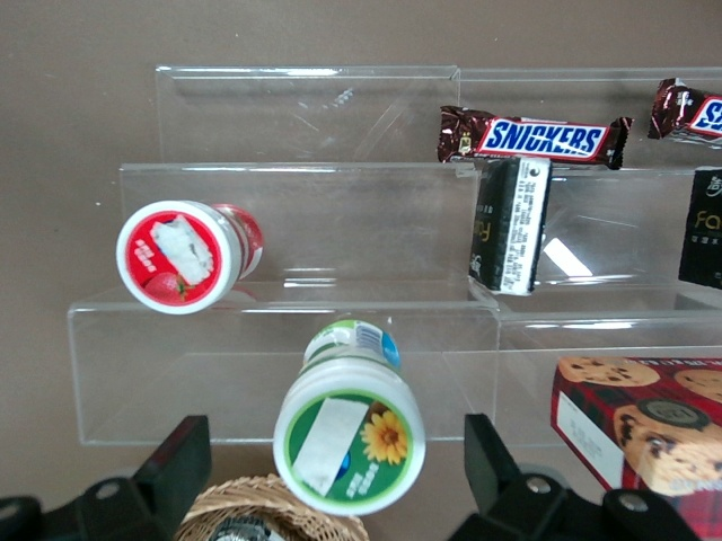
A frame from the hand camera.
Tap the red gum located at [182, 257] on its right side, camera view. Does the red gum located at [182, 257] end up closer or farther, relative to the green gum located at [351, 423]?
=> farther
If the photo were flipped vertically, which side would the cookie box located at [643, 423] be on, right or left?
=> right
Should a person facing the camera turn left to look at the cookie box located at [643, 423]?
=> yes
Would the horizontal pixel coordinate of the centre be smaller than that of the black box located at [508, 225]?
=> yes
